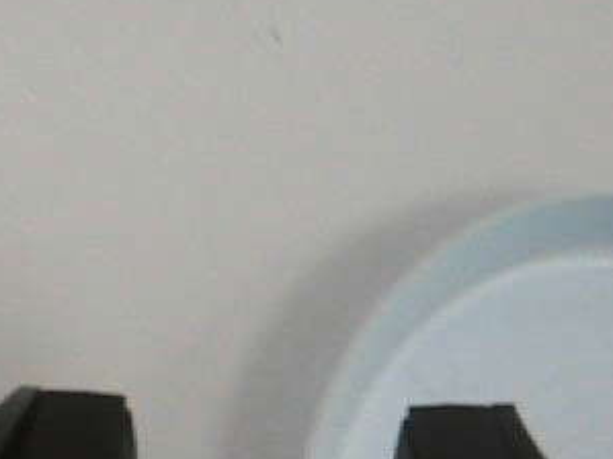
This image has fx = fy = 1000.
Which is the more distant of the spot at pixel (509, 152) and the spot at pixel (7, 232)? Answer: The spot at pixel (509, 152).
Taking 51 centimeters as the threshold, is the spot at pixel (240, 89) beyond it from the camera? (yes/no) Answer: No.
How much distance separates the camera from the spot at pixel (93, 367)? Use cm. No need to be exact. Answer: It's about 23 centimeters away.
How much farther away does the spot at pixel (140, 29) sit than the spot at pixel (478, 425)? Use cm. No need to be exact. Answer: It's 14 centimeters deeper.
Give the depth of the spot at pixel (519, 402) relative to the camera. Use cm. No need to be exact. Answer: Looks like 25 centimeters.
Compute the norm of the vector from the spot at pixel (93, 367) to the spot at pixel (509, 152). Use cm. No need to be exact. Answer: approx 12 centimeters
